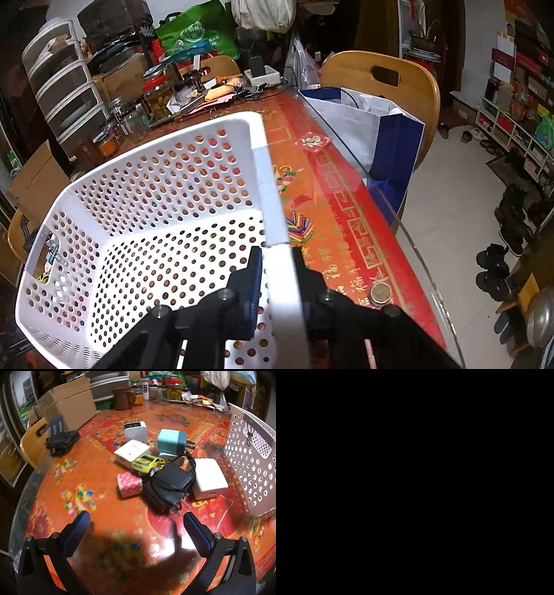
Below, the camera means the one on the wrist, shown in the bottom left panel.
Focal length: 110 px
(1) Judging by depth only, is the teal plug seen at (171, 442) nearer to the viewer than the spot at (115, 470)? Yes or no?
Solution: Yes
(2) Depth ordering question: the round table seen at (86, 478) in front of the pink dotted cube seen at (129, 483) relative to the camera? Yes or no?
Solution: No
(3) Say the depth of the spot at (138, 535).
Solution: About 14.2 cm
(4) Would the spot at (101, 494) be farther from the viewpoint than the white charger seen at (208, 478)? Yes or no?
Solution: Yes
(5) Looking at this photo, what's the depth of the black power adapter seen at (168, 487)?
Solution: About 13.8 cm
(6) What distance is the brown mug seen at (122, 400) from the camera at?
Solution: About 42.8 cm
